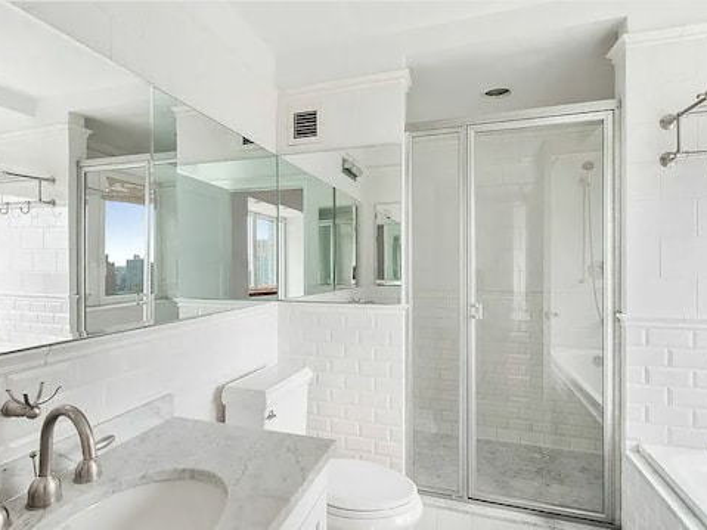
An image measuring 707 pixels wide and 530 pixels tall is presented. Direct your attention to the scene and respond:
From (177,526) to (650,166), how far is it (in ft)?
7.41

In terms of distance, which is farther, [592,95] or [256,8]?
[592,95]

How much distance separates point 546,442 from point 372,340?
1126mm

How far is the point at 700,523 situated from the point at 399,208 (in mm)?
1753

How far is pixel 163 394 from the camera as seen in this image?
1.48 metres

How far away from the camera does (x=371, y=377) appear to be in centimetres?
229

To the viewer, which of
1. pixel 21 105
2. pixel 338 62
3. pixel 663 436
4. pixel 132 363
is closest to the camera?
pixel 21 105

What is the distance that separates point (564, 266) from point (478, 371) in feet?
2.41

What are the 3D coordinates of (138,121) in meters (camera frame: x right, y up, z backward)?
(-0.76, 0.51, -1.46)

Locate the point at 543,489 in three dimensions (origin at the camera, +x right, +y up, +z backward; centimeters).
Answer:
(101, -120, -222)

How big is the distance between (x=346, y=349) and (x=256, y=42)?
68.1 inches

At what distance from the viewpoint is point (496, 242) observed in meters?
2.31

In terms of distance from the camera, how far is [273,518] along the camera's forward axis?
84 centimetres

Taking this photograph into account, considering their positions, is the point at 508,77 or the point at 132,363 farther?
the point at 508,77

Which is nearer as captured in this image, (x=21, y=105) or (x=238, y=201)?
(x=21, y=105)

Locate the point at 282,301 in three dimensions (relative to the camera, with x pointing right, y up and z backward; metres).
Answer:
(-0.42, -0.22, -2.42)

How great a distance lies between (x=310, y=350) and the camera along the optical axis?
237cm

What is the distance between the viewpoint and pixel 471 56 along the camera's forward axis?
7.22ft

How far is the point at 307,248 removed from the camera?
249 cm

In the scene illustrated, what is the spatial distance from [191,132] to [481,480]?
2.29m

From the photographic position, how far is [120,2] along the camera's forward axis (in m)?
1.36

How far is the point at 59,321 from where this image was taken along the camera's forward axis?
1.15 meters

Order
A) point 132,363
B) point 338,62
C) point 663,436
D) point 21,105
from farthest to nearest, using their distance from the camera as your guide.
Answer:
1. point 338,62
2. point 663,436
3. point 132,363
4. point 21,105
